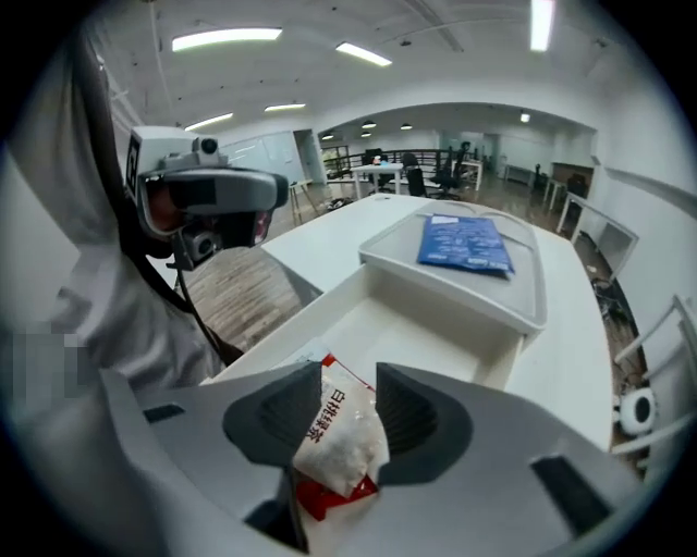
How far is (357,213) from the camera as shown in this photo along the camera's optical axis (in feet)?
1.74

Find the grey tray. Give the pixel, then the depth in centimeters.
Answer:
(480, 292), 11.4 centimeters

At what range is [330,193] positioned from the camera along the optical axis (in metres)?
4.22

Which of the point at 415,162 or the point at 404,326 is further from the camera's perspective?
the point at 415,162

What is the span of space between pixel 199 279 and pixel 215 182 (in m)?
2.80

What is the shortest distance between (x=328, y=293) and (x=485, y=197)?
4.36m

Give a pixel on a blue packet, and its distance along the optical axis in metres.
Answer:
(466, 240), 0.159 metres

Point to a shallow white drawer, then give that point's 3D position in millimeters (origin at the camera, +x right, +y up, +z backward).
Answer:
(405, 326), at (58, -47, -163)

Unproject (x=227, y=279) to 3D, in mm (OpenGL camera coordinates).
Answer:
(-1519, 37, -1762)

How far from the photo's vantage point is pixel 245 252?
225.0cm

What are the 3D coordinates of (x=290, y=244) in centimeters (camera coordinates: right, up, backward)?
(-16.1, 10.2, -42.4)

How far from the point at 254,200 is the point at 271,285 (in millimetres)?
1605

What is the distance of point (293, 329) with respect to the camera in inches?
5.88

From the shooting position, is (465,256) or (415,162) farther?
(415,162)

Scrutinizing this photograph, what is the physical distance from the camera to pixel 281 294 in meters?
1.41

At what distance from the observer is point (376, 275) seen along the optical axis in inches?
7.67

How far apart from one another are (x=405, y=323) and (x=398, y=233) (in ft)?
0.38

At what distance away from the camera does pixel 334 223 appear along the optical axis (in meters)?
0.49

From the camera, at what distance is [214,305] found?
142.5cm

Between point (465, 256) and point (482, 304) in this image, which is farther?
point (465, 256)
